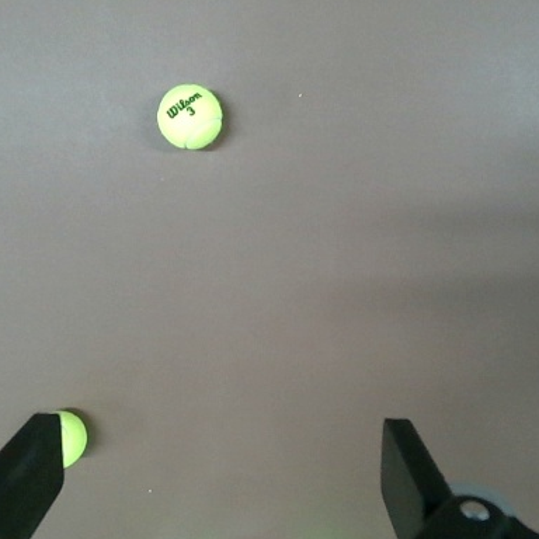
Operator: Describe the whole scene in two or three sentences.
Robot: Two yellow-green tennis balls rest on a plain grey surface, one toward the upper left with black Wilson lettering and the other at the lower left, partly hidden. Two black gripper fingers reach in from the bottom corners, and the left one covers part of the lower ball.
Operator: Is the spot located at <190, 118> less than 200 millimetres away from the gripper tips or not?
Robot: No
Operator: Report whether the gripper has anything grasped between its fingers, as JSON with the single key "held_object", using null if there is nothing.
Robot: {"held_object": null}
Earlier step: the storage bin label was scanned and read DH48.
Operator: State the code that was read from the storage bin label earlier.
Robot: The storage bin label read DH48.
